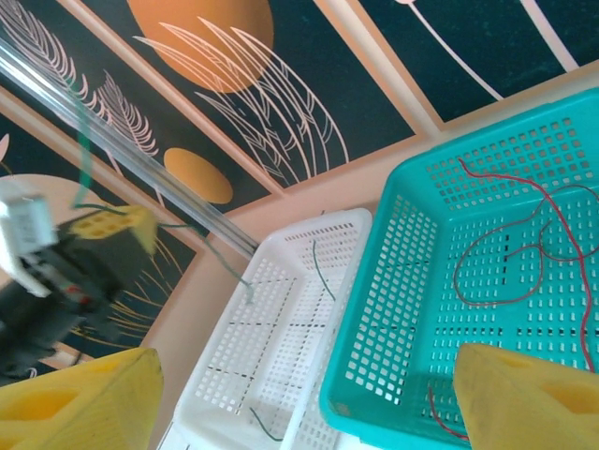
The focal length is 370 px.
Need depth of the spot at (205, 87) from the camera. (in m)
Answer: Measured from the camera, the spot at (205, 87) is 0.604 m away.
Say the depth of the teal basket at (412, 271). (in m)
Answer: Measured from the camera, the teal basket at (412, 271) is 0.468 m away.
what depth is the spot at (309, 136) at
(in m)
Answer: The camera sees the spot at (309, 136) at a depth of 0.604 m.
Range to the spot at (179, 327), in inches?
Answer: The spot at (179, 327) is at a depth of 33.6 in.
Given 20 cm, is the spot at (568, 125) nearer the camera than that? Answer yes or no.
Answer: No.
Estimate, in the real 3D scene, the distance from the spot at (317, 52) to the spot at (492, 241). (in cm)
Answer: distance from the spot at (317, 52) to the spot at (492, 241) is roughly 32.5 cm
